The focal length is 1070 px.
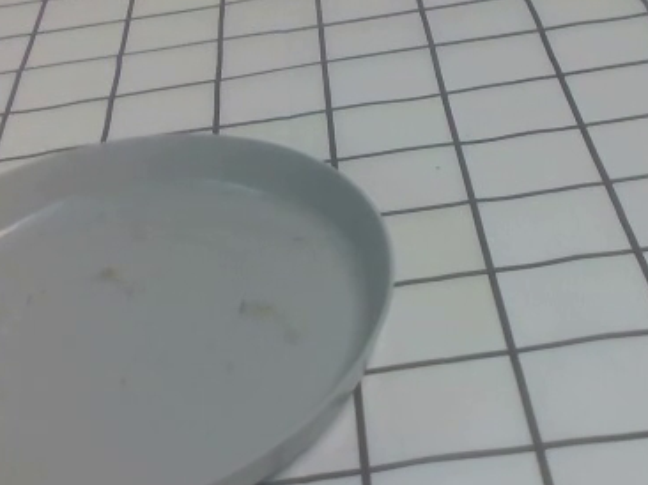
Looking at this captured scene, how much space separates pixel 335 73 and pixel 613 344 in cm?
22.0

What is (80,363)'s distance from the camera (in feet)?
1.158

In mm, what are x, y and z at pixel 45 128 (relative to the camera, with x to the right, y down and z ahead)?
(-124, -50, 492)

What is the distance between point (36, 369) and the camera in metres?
0.354

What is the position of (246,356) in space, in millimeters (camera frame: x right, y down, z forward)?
(-25, 37, 344)

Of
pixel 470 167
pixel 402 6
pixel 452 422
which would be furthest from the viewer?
pixel 402 6

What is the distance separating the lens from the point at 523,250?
372 mm

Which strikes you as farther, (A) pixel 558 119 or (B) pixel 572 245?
(A) pixel 558 119

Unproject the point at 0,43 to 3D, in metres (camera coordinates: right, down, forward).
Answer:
(-0.167, -0.102, 0.575)

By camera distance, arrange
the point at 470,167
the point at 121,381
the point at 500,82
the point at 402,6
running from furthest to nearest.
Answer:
the point at 402,6 → the point at 500,82 → the point at 470,167 → the point at 121,381

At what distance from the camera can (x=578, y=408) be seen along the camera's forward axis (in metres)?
0.306

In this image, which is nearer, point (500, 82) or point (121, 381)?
point (121, 381)

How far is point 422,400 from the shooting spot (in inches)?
12.54

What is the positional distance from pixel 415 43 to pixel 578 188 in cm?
14.4

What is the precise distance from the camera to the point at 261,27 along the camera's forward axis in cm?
54.8

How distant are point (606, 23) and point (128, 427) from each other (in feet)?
0.986

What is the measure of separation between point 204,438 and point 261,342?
44 mm

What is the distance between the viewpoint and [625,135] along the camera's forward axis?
422 mm

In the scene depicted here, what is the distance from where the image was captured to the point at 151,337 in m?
0.359

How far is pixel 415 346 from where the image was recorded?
339 mm

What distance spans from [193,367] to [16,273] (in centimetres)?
9.3

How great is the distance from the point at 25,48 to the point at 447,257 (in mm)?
290
